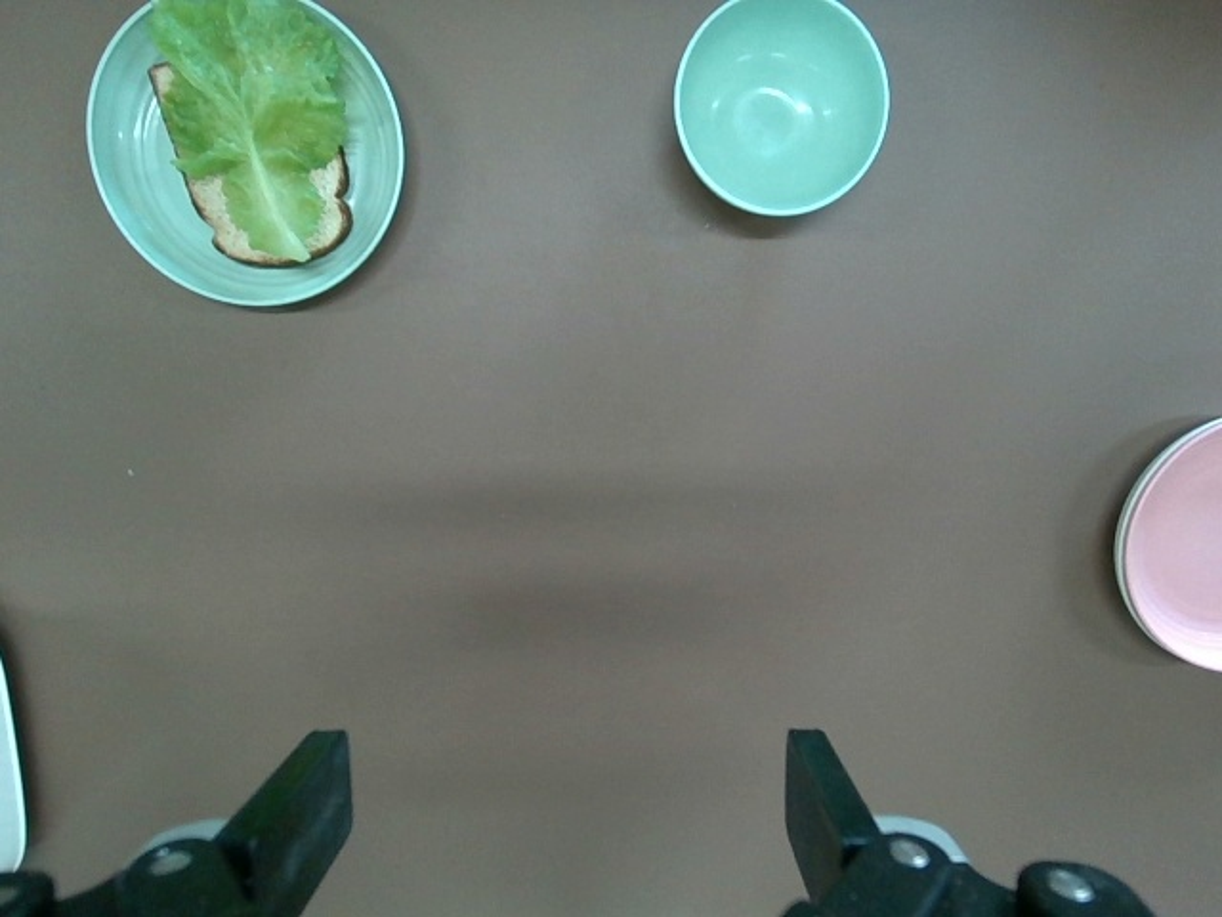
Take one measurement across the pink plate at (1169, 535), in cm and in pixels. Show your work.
Real size ≈ 15.7 cm
Opposite edges: (1168, 447), (1168, 650)
Size in pixels = 650 - 447 = 203 px
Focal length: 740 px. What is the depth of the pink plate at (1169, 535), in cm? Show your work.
Depth = focal length * real size / size in pixels = 740 * 15.7 / 203 = 57.2 cm
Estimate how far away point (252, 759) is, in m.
0.567
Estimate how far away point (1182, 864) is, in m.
0.617
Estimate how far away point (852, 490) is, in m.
0.551
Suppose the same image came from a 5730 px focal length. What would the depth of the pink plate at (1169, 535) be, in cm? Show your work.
Depth = focal length * real size / size in pixels = 5730 * 15.7 / 203 = 443.2 cm
